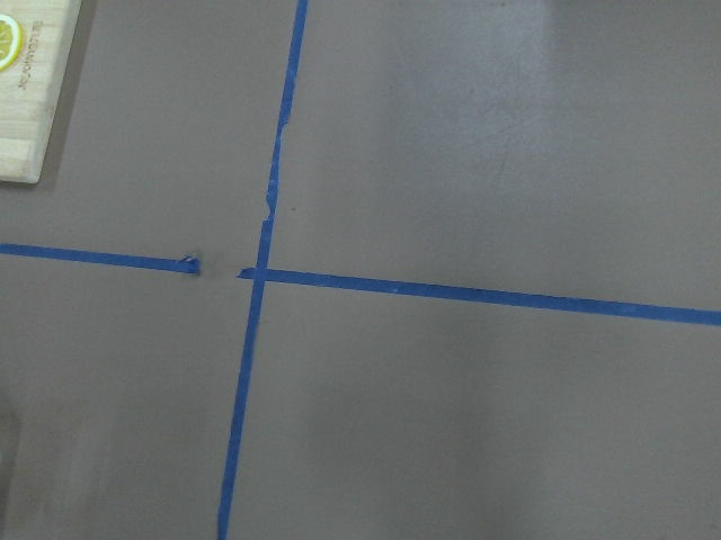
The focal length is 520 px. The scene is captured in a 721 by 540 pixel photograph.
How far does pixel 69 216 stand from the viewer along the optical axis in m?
0.47

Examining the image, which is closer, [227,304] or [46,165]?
[227,304]

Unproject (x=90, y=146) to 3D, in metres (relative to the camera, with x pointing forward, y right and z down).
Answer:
(0.477, -0.249, -0.112)

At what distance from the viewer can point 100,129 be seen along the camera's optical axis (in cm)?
47.8

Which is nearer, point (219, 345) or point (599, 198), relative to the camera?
point (599, 198)

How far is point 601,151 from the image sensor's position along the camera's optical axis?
393 millimetres

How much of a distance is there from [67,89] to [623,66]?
489 millimetres

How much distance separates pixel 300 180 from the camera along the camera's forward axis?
17.09 inches

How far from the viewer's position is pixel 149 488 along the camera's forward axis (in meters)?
0.42

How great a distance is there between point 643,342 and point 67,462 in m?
0.46

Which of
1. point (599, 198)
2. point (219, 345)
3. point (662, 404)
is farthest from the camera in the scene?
point (219, 345)

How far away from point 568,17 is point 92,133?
0.42 meters

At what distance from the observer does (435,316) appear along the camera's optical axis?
1.302 feet

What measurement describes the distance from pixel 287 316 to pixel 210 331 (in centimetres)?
6.7

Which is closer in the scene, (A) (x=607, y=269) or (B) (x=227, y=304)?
(A) (x=607, y=269)

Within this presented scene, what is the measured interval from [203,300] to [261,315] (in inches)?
2.10

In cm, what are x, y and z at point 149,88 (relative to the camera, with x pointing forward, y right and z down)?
(47.6, -19.4, -16.5)

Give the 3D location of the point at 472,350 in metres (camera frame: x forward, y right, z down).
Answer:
(0.388, 0.082, 0.061)

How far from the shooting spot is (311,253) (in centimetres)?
42.2

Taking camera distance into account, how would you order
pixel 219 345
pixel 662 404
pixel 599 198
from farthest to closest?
pixel 219 345 > pixel 599 198 > pixel 662 404

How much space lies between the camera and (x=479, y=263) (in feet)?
1.30

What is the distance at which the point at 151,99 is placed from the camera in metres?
0.47

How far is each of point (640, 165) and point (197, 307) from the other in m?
0.36
